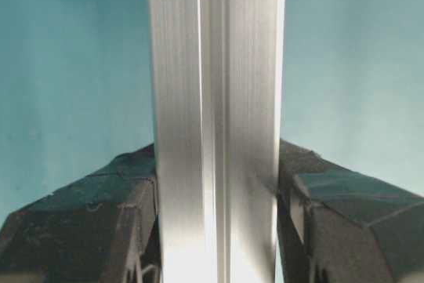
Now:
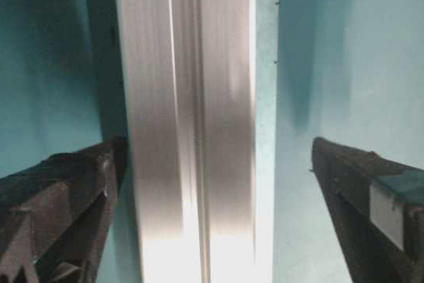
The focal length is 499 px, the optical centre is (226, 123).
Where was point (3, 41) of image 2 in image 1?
out of view
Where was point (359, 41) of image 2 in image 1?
out of view
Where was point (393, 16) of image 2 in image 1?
out of view
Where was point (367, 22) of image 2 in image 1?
out of view
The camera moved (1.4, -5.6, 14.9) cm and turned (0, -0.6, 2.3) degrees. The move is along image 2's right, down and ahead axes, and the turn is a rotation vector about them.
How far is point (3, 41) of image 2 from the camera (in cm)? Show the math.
Match in image 1: out of view, so can't triangulate
Depth by eye ≈ 15.7 cm
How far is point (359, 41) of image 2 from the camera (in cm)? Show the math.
Match in image 1: out of view, so can't triangulate
Depth by eye ≈ 15.9 cm
